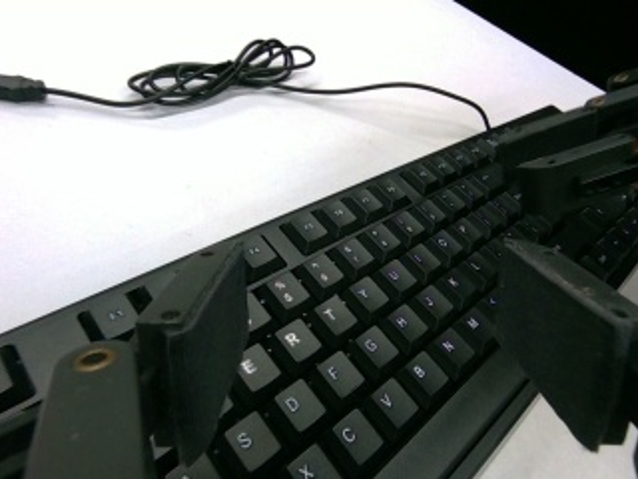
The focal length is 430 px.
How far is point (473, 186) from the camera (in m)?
0.252
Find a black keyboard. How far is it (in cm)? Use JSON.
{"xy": [381, 392], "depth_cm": 15.4}
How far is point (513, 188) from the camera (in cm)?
26.4
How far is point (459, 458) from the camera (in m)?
0.149
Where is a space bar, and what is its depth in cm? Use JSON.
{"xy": [433, 452], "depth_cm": 14.7}
